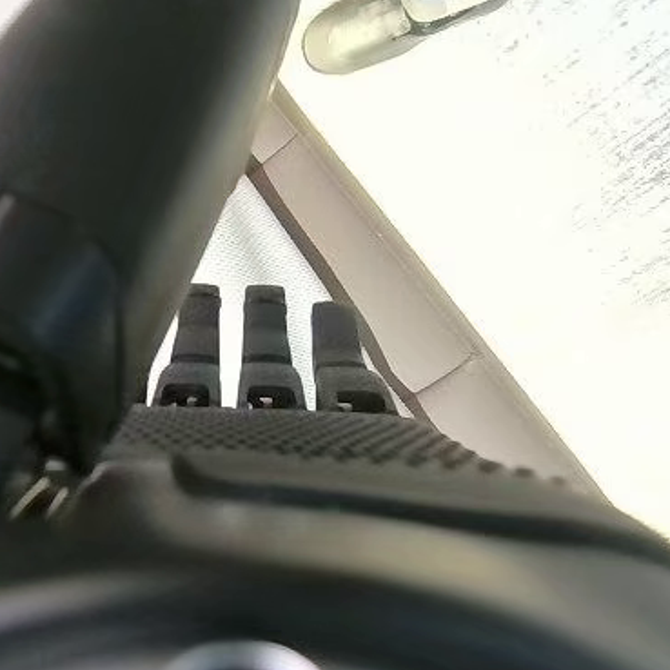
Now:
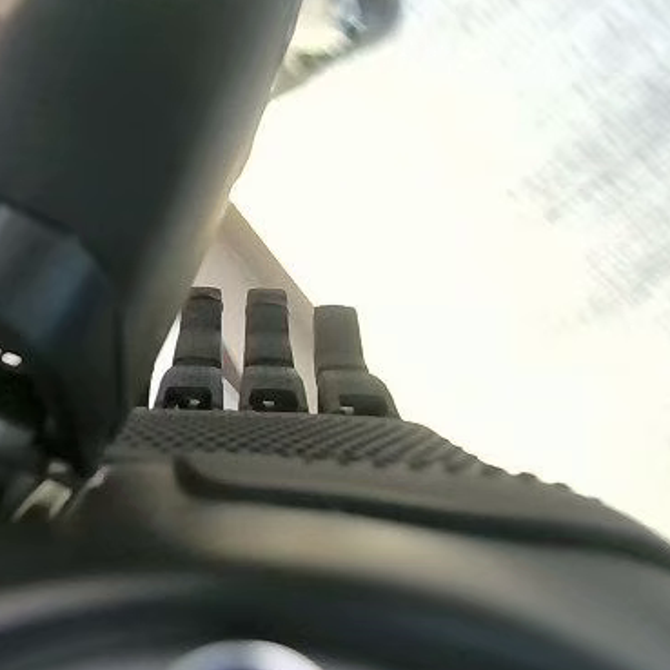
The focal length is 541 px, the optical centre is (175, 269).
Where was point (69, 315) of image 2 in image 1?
on the gripper
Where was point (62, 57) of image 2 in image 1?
on the gripper
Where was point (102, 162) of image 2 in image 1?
on the gripper
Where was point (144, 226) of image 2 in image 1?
on the gripper
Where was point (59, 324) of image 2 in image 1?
on the gripper
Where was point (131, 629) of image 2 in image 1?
on the gripper
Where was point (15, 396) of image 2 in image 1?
on the gripper
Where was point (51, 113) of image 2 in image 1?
on the gripper
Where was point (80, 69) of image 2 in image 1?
on the gripper
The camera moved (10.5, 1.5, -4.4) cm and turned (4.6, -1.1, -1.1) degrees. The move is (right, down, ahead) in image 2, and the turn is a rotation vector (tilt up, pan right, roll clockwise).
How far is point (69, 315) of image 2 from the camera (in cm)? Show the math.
Same point in image 1: it moves with the camera, so can't triangulate
Depth ≈ 5.3 cm
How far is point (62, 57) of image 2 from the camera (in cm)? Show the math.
Same point in image 1: it moves with the camera, so can't triangulate
Depth ≈ 6.2 cm
